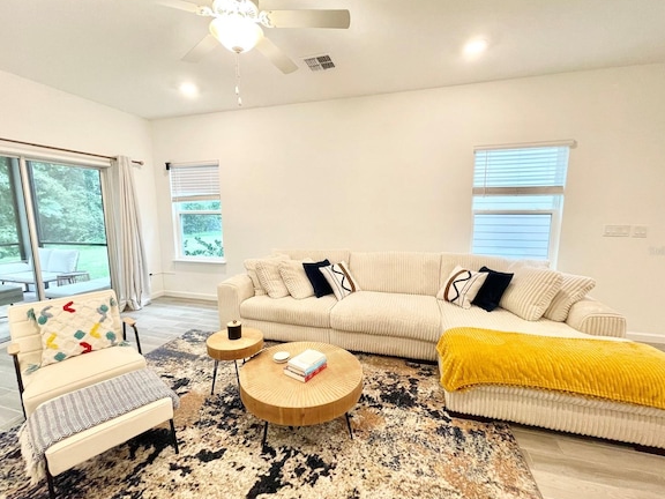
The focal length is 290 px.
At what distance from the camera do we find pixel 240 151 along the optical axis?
408cm

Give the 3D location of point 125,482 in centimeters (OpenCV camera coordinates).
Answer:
(-106, 119, 145)

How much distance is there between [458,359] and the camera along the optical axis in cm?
184

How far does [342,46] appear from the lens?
8.14 feet

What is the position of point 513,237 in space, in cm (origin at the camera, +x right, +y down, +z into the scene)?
(204, -14, 337)

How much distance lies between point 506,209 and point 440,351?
2062 millimetres

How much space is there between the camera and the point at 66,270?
3628 mm

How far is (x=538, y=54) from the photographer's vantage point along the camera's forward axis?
2636 millimetres

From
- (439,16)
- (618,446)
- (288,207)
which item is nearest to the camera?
(618,446)

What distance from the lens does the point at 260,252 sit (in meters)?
4.21

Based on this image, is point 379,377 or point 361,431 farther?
point 379,377

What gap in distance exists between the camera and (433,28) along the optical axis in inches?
88.2

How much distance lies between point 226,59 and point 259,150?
56.8 inches

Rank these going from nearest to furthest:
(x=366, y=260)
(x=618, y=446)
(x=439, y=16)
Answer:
(x=618, y=446) < (x=439, y=16) < (x=366, y=260)

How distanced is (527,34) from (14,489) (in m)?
4.33

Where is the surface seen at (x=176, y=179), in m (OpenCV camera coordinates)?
(-2.45, -1.09, 4.49)

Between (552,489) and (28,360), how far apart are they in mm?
3156

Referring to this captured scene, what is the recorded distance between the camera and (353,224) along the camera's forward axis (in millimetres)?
3798

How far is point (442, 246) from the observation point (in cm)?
354

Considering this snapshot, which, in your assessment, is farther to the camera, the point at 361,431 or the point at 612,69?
the point at 612,69

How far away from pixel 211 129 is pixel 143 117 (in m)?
1.10

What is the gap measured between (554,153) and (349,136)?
223 cm

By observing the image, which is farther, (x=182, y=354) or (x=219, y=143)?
(x=219, y=143)
